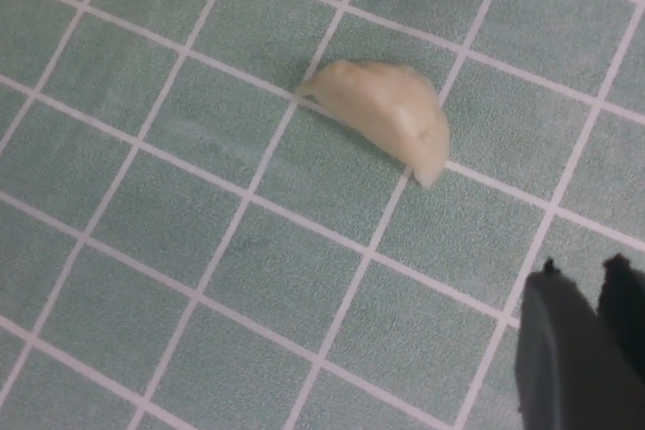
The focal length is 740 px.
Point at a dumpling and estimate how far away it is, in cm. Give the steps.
Position in the image: (377, 95)
Edge pixels: (331, 63), (448, 149)
Apparent span = √((448 - 331)² + (149 - 63)²) = 145 px
Real span ≈ 5.0 cm
Distance = focal length · real span / apparent span = 740 · 5.0 / 145 = 25.5 cm
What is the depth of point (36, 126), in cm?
29.0
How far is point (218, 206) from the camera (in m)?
0.270
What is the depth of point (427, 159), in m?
0.249
